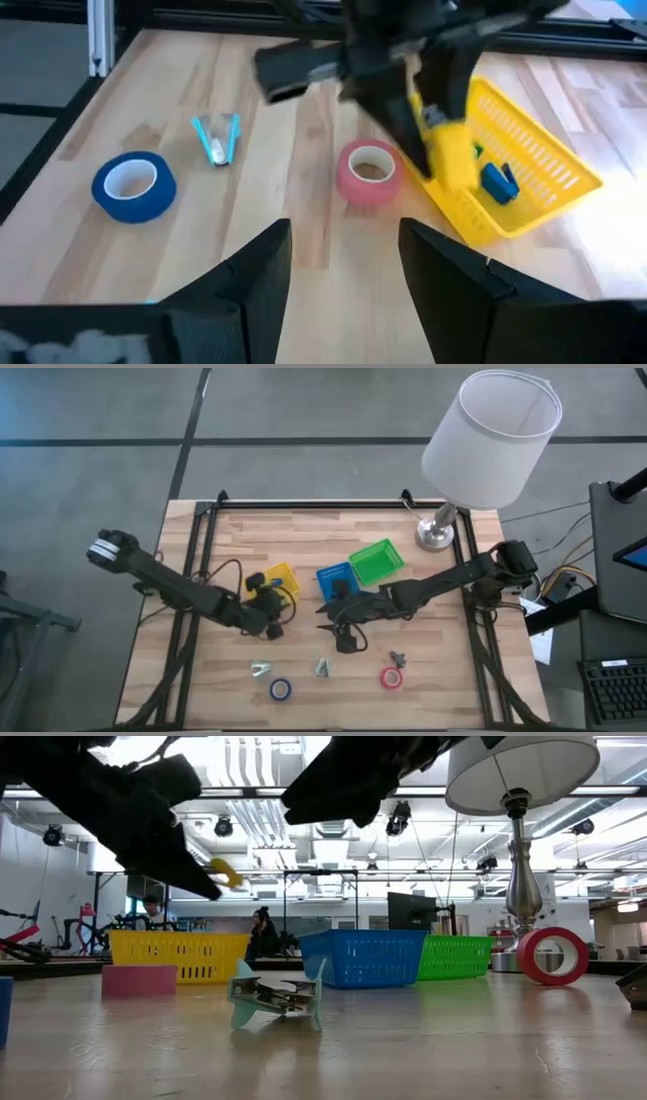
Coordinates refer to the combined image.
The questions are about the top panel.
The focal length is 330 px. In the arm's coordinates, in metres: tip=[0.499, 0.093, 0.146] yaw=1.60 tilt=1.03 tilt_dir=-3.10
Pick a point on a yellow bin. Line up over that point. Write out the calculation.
Yellow bin: at (526, 161)
Going straight down, the gripper lands at: (338, 343)
Gap right in the image ≈ 0.176 m
Gap up in the image ≈ 0.149 m
Image right, in the arm's axes = (cos(yaw), sin(yaw)) = (cos(1.60), sin(1.60)) = (-0.029, 1.000)
Image up, in the arm's axes = (-sin(yaw), cos(yaw)) = (-1.000, -0.029)
Move = gap right * image right + gap up * image up = 0.176 * (-0.029, 1.000) + 0.149 * (-1.000, -0.029) = (-0.154, 0.172) m
Target = tip + move = (0.499, 0.093) + (-0.154, 0.172) = (0.345, 0.265) m
Distance to move = sqrt((-0.154)^2 + 0.172^2) = 0.231 m
Lined up before the move (within 0.02 m)? 0.231 >= 0.02, so no
